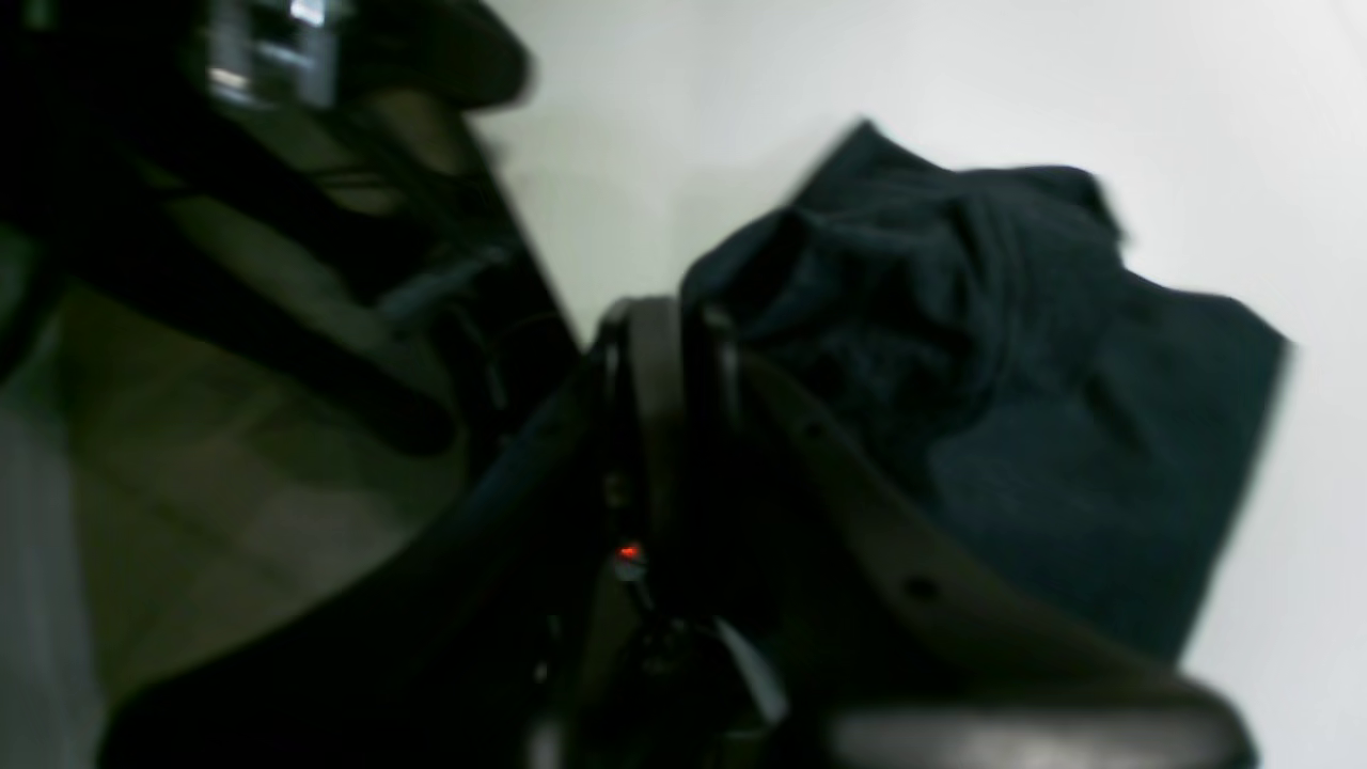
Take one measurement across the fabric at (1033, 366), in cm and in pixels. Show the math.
Physical span ≈ 19.8 cm
Edge pixels: (812, 179), (1228, 530)
Apparent span = √((1228 − 812)² + (530 − 179)²) = 544 px
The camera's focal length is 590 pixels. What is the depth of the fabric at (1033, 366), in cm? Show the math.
Distance from the camera = focal length × physical span ÷ apparent span = 590 × 19.8 ÷ 544 = 21.5 cm
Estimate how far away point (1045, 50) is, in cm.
25.8
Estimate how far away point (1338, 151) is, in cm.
22.9
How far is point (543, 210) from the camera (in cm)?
26.8
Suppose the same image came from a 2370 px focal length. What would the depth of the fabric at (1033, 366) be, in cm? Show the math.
Distance from the camera = focal length × physical span ÷ apparent span = 2370 × 19.8 ÷ 544 = 86.3 cm
